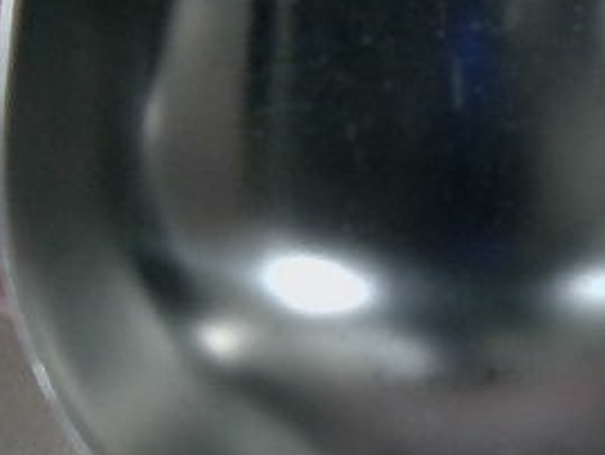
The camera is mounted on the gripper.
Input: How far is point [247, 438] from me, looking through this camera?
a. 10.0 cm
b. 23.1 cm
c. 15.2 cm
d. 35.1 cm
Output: a
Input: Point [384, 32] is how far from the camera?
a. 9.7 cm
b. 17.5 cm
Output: a
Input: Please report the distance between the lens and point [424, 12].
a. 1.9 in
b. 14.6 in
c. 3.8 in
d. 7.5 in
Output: c
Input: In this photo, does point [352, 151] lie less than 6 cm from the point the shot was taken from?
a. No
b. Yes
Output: a
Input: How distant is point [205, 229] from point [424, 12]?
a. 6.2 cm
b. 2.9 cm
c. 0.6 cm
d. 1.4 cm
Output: b
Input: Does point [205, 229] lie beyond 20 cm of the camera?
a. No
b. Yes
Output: a
